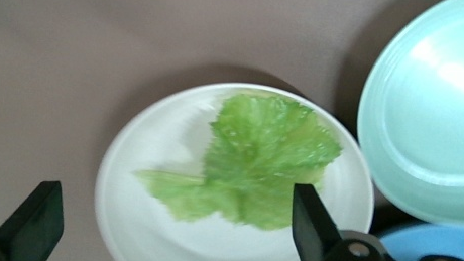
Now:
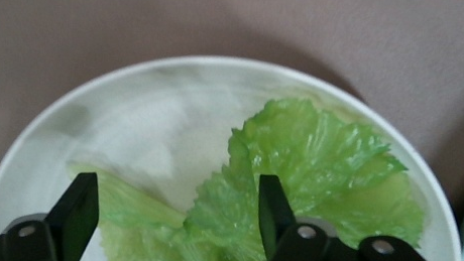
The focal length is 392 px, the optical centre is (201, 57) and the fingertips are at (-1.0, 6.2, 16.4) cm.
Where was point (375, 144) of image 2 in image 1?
[286, 103]
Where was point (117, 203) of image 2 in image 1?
[167, 185]
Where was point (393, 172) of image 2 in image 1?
[307, 113]
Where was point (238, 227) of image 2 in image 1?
[233, 172]
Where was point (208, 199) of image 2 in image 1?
[210, 163]
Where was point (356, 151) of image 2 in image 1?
[280, 111]
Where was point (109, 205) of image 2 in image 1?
[163, 188]
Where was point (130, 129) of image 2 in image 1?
[159, 142]
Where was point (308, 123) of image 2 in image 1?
[247, 106]
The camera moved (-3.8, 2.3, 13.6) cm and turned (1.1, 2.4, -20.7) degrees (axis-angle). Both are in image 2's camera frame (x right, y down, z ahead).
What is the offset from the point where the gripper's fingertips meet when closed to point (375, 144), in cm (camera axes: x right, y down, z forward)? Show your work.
In image 1: (286, 103)
Lens distortion: small
Without the rotation = (286, 103) rotated by (-1.1, -2.4, 20.7) degrees = (247, 134)
Disparity in x = 247 - 375 = -128 px
Pixels from centre = 247 - 201 = 46 px
Depth = (focal length × move right - pixels from centre × move ahead) / disparity = (392 × (-3.8) - 46 × 13.6) / (-128) = (-1489.6 - 625.6) / (-128) = -2115.2 / (-128) = 16.5 cm
Right of the camera = (x - centre x) × depth / focal length = (375 - 201) × 16.5 / 392 = 7.3 cm
Down from the camera = (y - centre y) × depth / focal length = (144 - 57) × 16.5 / 392 = 3.7 cm
Offset = (right, down, depth) - fingertips = (7.3, 3.7, 16.5) - (-1.0, 6.2, 16.4) = (8.3, -2.5, 0.1) cm
Is that point where the fingertips would close? no
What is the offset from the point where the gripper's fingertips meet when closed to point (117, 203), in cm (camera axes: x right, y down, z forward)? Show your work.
In image 1: (167, 185)
Lens distortion: small
Without the rotation = (167, 185) rotated by (-1.1, -2.4, 20.7) degrees = (105, 171)
Disparity in y = 171 - 203 = -32 px
Pixels from centre = 171 - 57 = 114 px
Depth = (focal length × move down - pixels from centre × move ahead) / disparity = (392 × 2.3 - 114 × 13.6) / (-32) = (901.6 - 1550.4) / (-32) = -648.8 / (-32) = 20.3 cm
Right of the camera = (x - centre x) × depth / focal length = (117 - 201) × 20.3 / 392 = -4.4 cm
Down from the camera = (y - centre y) × depth / focal length = (203 - 57) × 20.3 / 392 = 7.6 cm
Offset = (right, down, depth) - fingertips = (-4.4, 7.6, 20.3) - (-1.0, 6.2, 16.4) = (-3.4, 1.4, 3.9) cm
Is that point where the fingertips would close? no
